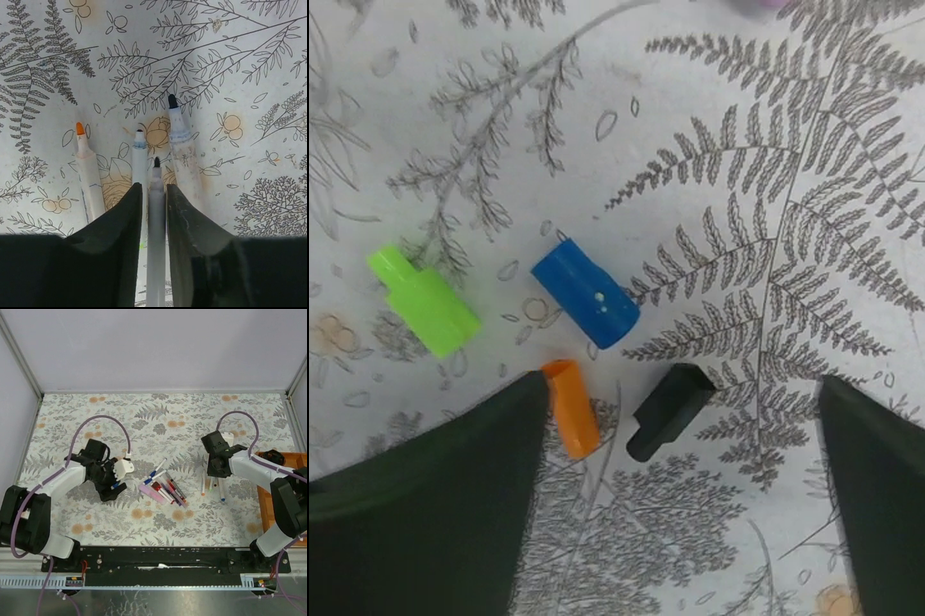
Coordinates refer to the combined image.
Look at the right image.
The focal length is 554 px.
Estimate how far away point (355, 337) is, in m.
0.172
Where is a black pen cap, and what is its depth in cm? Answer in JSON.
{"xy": [669, 412], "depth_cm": 16.9}
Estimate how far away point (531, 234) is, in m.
0.160
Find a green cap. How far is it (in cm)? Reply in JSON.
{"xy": [424, 302], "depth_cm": 15.7}
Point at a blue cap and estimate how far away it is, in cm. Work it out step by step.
Pixel: (586, 291)
Edges: (549, 252), (625, 335)
Span in the image = √((625 - 549)² + (335 - 252)²) = 113 px
True span ≈ 3.1 cm
Distance = focal length · true span / span in the image = 554 · 3.1 / 113 = 15.2 cm
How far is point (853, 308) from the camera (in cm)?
16.8
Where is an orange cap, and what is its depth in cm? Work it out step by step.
Pixel: (571, 409)
Edges: (555, 361), (588, 454)
Span in the image = √((588 - 555)² + (454 - 361)²) = 99 px
True span ≈ 3.2 cm
Distance = focal length · true span / span in the image = 554 · 3.2 / 99 = 17.9 cm
